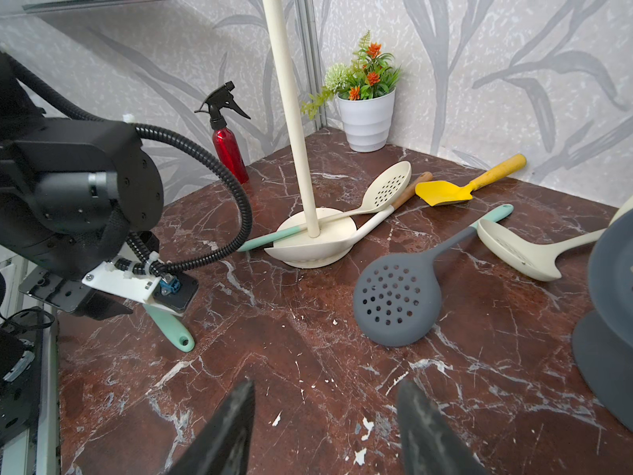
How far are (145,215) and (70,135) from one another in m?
0.063

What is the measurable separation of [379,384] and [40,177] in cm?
31.3

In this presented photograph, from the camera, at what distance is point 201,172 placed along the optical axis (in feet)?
2.338

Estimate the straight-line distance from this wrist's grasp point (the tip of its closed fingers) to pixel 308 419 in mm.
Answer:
196

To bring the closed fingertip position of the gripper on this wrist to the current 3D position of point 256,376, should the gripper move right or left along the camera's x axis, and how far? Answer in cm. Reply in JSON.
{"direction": "left", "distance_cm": 6.9}

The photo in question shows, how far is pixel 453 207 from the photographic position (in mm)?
445

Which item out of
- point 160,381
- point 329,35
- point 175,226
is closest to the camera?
point 160,381

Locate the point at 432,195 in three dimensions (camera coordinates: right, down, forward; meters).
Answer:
(0.197, -0.066, 0.448)

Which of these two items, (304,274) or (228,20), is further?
(228,20)

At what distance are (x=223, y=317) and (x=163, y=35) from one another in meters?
0.560

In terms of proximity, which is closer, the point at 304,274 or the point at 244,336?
the point at 244,336

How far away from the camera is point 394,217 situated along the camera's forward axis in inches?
17.78

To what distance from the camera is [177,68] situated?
596 millimetres

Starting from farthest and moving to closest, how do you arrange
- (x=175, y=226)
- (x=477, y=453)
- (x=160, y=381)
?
1. (x=175, y=226)
2. (x=160, y=381)
3. (x=477, y=453)

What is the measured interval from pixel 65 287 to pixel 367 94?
557 mm

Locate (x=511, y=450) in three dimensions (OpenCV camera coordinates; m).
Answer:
(0.161, 0.164, 0.214)

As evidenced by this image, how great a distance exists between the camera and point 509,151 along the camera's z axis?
493mm

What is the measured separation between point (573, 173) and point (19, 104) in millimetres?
681

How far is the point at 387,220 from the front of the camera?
1.469 ft

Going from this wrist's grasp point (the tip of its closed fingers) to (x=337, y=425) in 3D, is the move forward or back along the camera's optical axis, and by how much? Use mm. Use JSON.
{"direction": "forward", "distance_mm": 153}

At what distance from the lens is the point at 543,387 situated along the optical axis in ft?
0.792

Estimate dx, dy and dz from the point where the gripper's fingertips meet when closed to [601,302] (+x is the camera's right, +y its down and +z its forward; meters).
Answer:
(0.193, -0.010, 0.083)

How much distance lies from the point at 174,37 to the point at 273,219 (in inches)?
16.75

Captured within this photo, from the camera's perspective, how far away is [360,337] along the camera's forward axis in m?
0.306

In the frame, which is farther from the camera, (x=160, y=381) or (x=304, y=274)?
(x=304, y=274)

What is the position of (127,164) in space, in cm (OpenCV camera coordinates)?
(-13.2, -4.8, 19.1)

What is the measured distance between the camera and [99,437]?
0.276 meters
